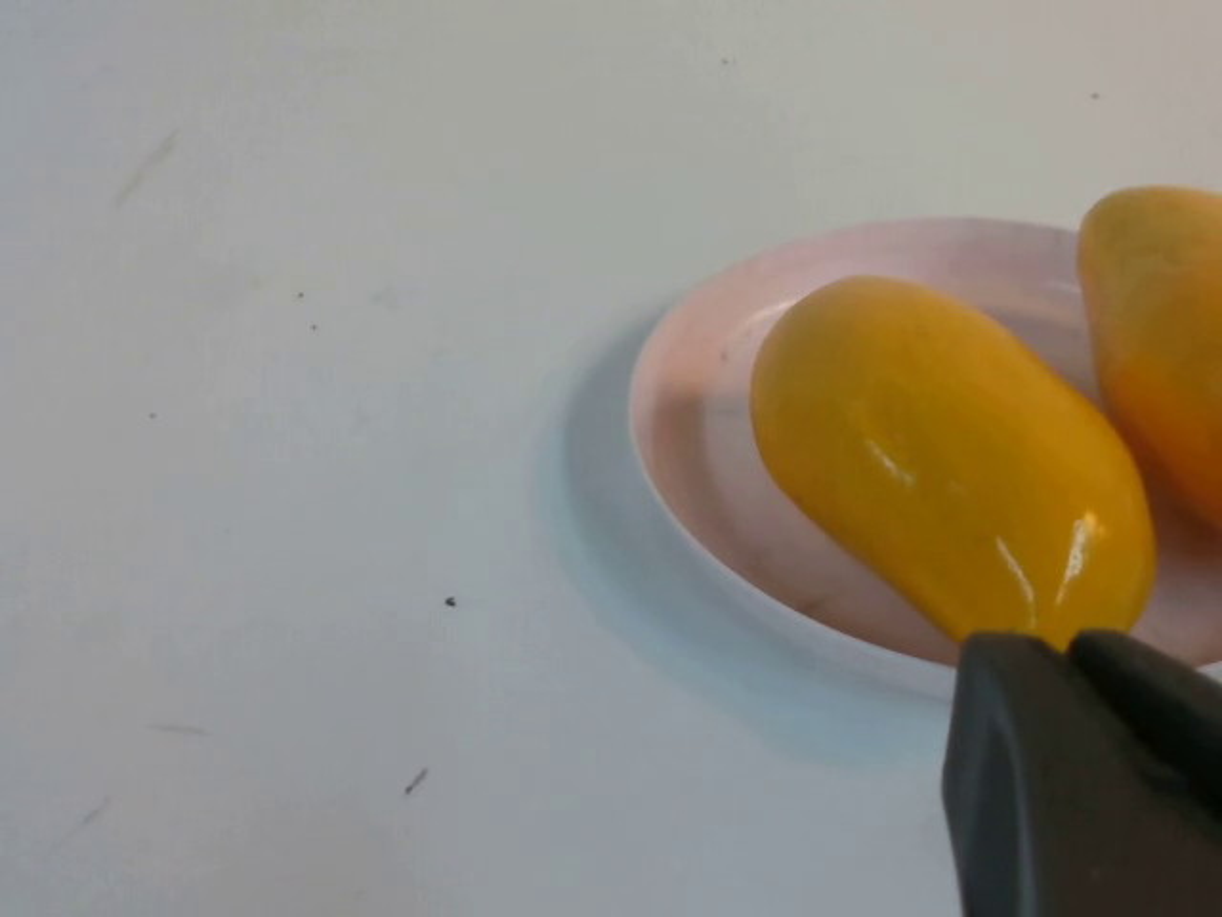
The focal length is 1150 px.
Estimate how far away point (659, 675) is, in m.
0.27
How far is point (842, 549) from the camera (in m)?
0.27
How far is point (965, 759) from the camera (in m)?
0.10
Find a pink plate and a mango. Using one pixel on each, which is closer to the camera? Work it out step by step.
Pink plate: at (770, 554), depth ≈ 29.5 cm
Mango: at (930, 444), depth ≈ 24.4 cm
Depths: 24.4 < 29.5
Closer: mango
